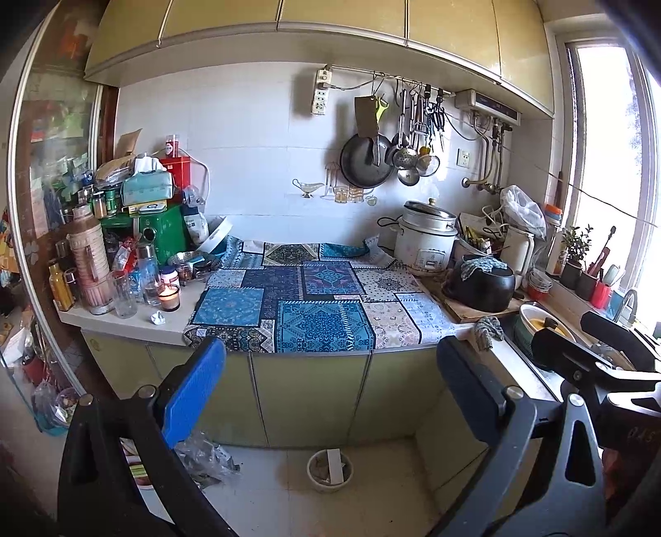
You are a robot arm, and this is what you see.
When shrinking the frame from the left edge only, which survives the crop longest, the lit candle or the rice cooker?
A: the rice cooker
B: the lit candle
A
Before grasping, the arm should get the black pot at (483, 283) into the image centre. Should the camera yaw right or left?
A: right
B: left
A
If the lit candle should be pushed toward the rice cooker, do the fingers go on its left or right side in the camera image?
A: left
B: right
A
Suppose the grey rag and a cup placed at the exact middle of the image trade positions. Which way does the cup travel, left or right?
A: right
B: left
A
